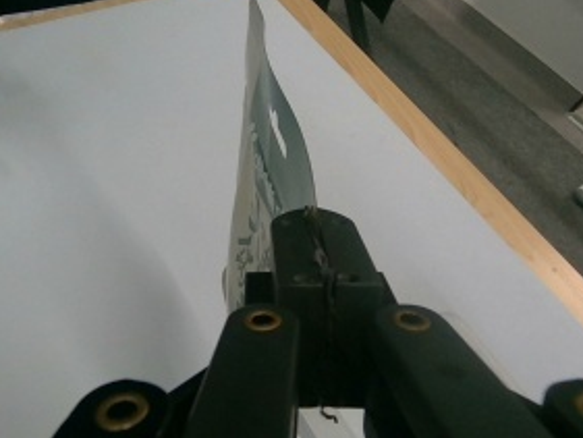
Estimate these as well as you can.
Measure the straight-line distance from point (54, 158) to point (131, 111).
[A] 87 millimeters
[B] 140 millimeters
A
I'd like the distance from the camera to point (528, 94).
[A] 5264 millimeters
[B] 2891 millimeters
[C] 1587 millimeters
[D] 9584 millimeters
C
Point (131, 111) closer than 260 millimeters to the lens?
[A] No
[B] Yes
A
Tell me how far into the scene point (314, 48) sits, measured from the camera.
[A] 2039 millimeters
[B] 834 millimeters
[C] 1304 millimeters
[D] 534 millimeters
D
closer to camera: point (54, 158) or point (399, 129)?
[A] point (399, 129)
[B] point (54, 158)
B
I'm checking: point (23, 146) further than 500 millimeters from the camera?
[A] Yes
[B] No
B
